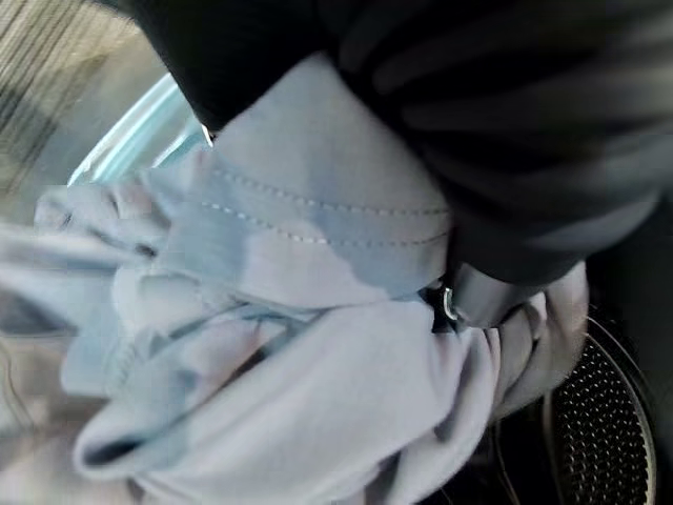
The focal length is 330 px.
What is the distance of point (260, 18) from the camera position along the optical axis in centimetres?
7.0

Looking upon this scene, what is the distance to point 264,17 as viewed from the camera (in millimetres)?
69

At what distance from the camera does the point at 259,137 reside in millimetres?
82

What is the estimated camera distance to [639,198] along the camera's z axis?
0.225 feet

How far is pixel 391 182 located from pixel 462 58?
3.2 centimetres

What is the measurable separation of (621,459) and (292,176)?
2.060 ft

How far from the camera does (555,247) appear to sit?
0.079m

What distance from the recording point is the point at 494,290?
9.0 centimetres

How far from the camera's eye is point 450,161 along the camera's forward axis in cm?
7.6

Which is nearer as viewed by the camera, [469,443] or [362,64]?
[362,64]

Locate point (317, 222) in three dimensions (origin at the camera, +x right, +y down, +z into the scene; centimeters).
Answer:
(-0.7, -1.2, 8.2)

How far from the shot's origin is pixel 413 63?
0.208ft

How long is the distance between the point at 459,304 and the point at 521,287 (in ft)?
0.059

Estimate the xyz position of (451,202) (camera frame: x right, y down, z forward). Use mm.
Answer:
(28, -18, 85)

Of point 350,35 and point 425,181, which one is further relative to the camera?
point 425,181

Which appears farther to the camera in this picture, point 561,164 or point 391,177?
point 391,177

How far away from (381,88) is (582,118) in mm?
39
